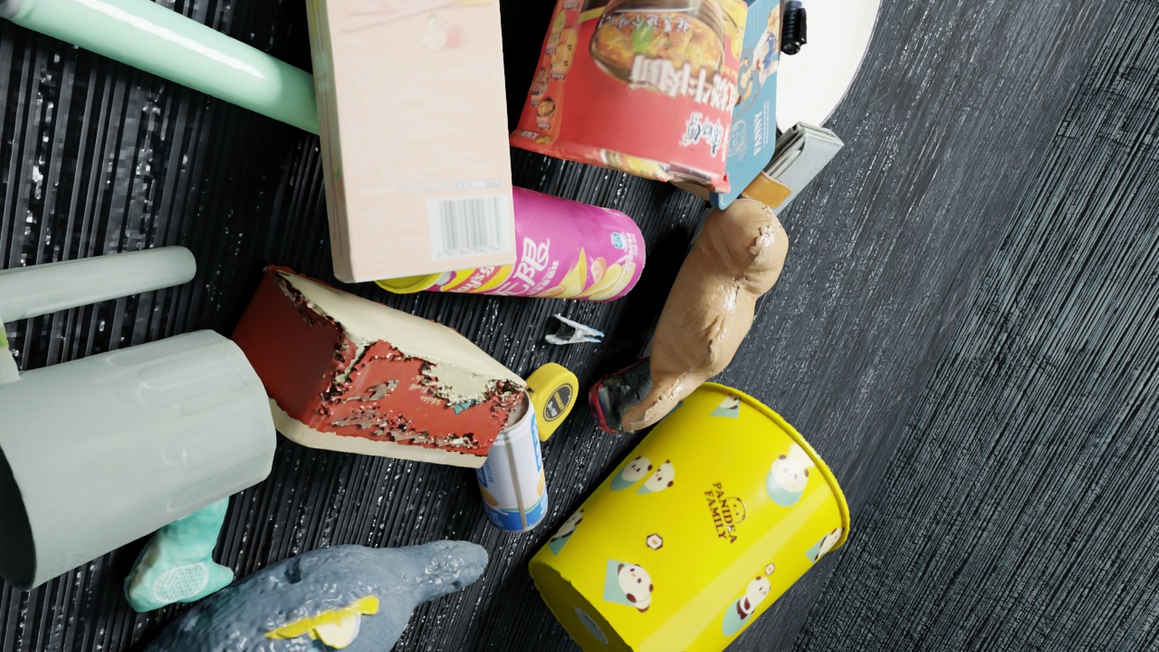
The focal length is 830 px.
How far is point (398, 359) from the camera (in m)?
0.429
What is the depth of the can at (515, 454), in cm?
65.0
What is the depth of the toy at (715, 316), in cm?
73.1
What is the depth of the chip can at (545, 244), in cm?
52.2
